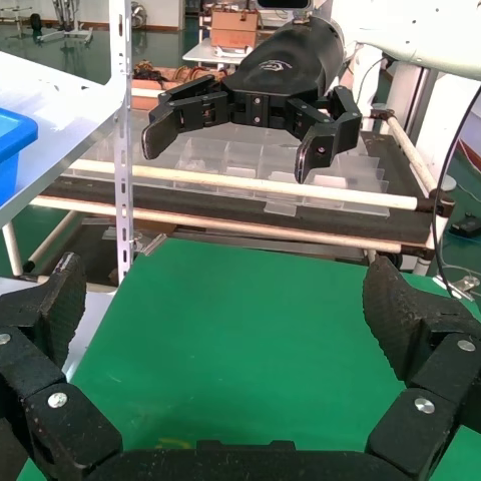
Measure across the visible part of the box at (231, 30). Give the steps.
Physical size: about 35.8 cm
Edges: (211, 30), (257, 30)
Size in pixels = 257 - 211 = 46 px
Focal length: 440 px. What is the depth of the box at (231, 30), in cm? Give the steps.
Distance from the camera = focal length * physical size / size in pixels = 440 * 35.8 / 46 = 342.4 cm
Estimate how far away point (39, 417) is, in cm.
8.3
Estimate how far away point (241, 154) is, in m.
1.13
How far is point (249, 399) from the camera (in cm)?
55.6
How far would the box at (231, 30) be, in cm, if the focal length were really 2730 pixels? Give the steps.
Distance from the camera = focal length * physical size / size in pixels = 2730 * 35.8 / 46 = 2124.7 cm
